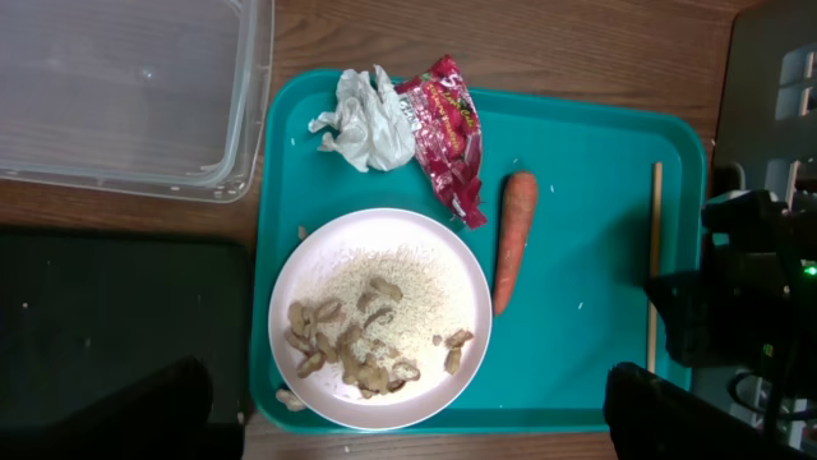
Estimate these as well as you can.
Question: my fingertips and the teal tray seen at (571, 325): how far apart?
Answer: 342mm

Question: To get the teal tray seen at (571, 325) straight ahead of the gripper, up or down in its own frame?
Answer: down

